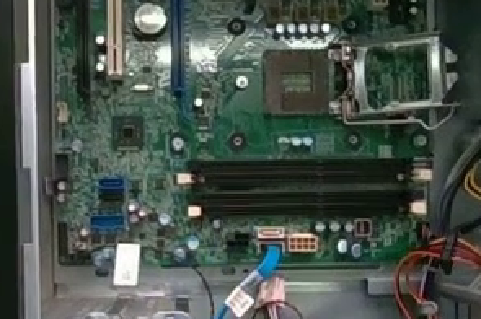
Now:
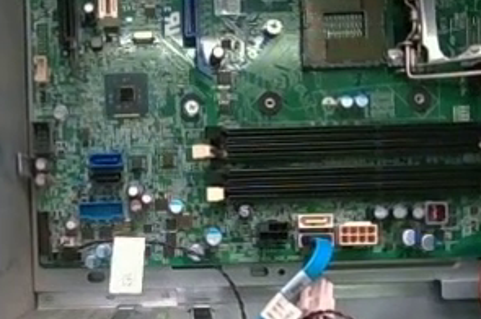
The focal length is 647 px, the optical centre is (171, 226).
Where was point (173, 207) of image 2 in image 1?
[162, 220]
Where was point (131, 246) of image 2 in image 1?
[130, 250]
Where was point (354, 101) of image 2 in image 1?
[302, 141]
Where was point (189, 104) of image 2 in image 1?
[176, 141]
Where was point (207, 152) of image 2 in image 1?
[189, 178]
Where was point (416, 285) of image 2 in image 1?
[348, 283]
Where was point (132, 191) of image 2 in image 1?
[131, 207]
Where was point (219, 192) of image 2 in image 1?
[197, 210]
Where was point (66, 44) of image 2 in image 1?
[81, 93]
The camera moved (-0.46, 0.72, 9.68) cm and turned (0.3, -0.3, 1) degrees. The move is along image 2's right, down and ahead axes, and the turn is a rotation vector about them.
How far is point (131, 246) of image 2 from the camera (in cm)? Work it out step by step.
Same point in image 1: (130, 250)
Lens distortion: small
Without the rotation = (130, 250) rotated by (-0.3, 0.3, -1) degrees = (134, 254)
Shift in y = 254 - 246 = 8 px, too small to triangulate
Depth by eye ≈ 26.7 cm
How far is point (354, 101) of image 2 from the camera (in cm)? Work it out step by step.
Same point in image 1: (302, 141)
Lens distortion: small
Without the rotation = (302, 141) rotated by (-0.3, 0.3, -1) degrees = (304, 142)
Shift in x = 304 - 354 = -50 px
Pixels from centre = 304 - 171 = 133 px
Depth = (focal length * move right - pixels from centre * move ahead) / shift = (647 * (-0.46) - 133 * 9.68) / (-50) = (-297.62 - 1287.44) / (-50) = -1585.06 / (-50) = 31.7 cm
